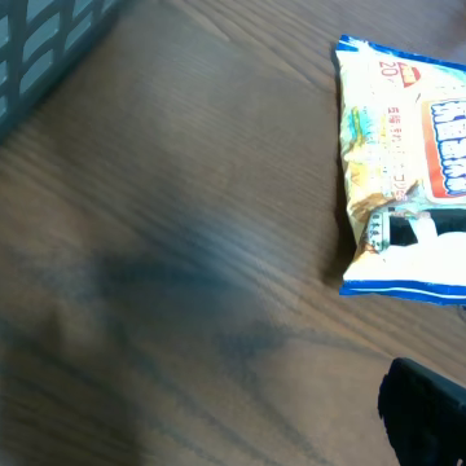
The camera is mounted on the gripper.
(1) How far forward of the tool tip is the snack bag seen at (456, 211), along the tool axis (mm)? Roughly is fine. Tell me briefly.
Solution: Roughly 133 millimeters ahead of the tips.
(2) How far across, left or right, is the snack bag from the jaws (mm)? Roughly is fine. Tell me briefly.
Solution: Something like 149 millimeters to the right.
